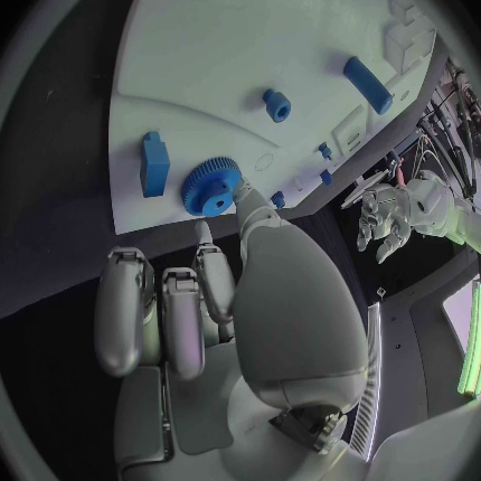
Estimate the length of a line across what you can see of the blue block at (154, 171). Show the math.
Actual size: about 3.2 cm
Endpoints: (154, 131), (154, 196)
Size in the image = 196 - 131 = 65 px
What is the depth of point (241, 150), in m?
0.123
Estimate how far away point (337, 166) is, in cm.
27.4
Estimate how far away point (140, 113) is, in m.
0.057
